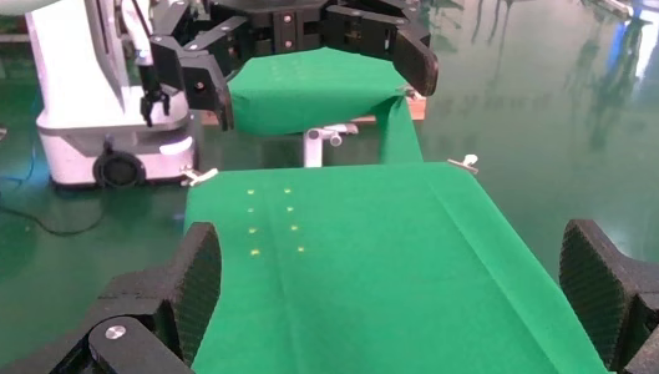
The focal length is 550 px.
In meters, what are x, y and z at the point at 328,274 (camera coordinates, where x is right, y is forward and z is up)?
(-0.001, 0.874, -0.142)

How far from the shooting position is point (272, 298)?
83.0 centimetres

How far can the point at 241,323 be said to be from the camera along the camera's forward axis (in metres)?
0.786

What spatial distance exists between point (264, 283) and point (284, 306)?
2.51 inches

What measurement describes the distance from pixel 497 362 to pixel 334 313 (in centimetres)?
24.0

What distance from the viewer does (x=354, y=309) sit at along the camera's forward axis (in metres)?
0.804

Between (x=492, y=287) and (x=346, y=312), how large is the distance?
0.234 metres

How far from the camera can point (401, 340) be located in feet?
2.454

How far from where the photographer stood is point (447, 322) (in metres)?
0.776

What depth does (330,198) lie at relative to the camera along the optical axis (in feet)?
3.514

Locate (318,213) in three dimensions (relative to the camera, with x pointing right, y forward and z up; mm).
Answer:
(-20, 1027, -51)

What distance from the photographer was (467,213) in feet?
3.309

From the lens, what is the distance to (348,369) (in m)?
0.708

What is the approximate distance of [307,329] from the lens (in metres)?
0.773

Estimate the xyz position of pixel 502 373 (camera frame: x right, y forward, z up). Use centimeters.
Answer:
(22.7, 69.2, -24.5)
